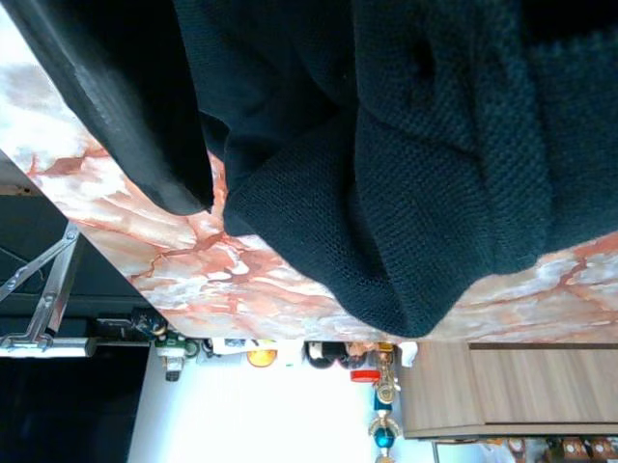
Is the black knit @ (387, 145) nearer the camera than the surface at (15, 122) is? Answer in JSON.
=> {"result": true}
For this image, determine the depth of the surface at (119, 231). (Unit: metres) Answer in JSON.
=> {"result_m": 0.341}
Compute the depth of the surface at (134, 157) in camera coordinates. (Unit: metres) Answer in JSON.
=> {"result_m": 0.069}
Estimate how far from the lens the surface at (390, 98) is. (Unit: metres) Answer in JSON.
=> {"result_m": 0.063}
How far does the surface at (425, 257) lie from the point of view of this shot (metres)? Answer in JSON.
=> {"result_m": 0.068}
